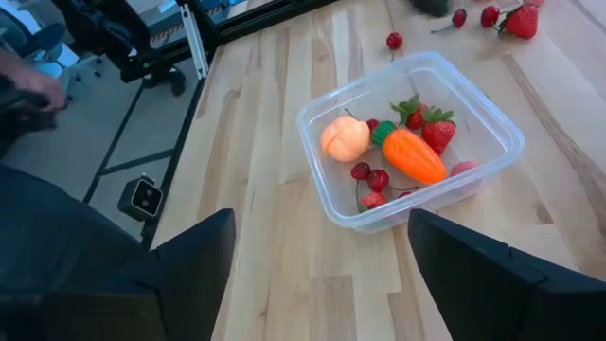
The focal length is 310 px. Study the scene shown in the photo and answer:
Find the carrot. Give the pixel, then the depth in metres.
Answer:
[413,155], 0.300 metres

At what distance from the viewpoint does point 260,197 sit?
1.278 feet

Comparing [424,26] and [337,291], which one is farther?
[424,26]

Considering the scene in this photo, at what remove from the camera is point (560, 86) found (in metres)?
0.32

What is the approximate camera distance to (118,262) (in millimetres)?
392

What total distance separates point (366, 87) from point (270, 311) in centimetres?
26.0

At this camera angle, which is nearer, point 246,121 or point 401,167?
point 401,167

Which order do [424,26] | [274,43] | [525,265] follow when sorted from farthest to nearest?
[274,43] → [424,26] → [525,265]

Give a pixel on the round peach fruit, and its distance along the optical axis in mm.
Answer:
(345, 139), 336 mm

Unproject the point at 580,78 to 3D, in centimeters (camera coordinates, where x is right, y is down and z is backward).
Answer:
(29.4, -9.7, -32.1)

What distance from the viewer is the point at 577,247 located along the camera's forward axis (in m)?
0.24

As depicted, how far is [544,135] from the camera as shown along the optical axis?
299 millimetres

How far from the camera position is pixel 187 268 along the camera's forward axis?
0.223ft

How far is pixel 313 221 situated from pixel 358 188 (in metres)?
0.06

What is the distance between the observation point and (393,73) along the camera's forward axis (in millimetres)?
345

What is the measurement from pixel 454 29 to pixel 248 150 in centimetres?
34.4

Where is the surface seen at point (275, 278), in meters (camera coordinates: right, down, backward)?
(-0.028, 0.111, -0.318)

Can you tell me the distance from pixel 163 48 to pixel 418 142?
2.260 feet

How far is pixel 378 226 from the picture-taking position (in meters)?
0.29
